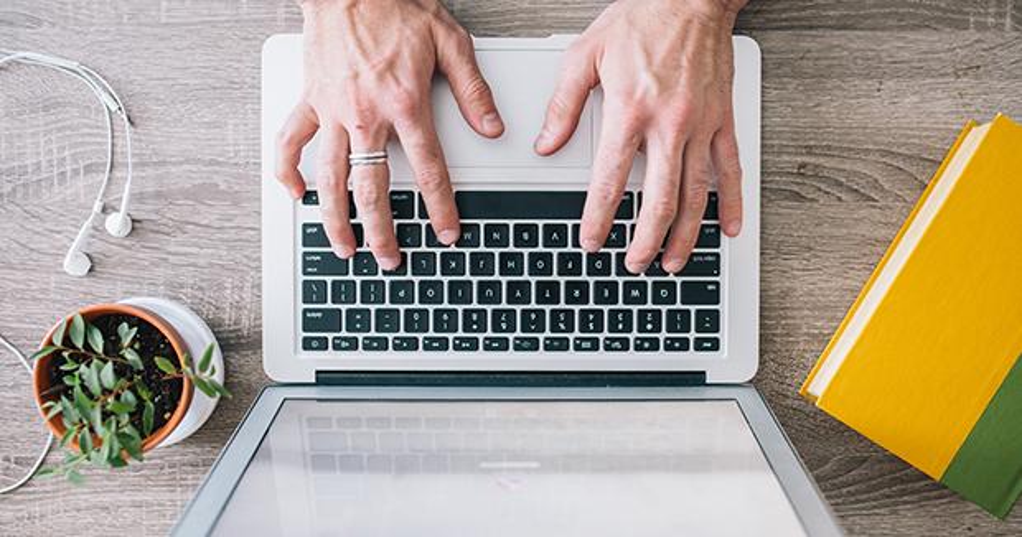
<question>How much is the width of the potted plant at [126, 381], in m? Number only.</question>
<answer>0.117</answer>
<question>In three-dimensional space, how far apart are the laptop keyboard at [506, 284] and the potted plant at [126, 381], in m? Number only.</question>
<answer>0.249</answer>
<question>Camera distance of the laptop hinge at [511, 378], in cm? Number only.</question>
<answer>87.1</answer>
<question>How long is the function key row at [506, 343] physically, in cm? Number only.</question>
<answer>27.2</answer>
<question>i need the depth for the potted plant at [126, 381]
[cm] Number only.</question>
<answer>83.4</answer>
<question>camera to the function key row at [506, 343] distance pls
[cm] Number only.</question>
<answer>86.4</answer>
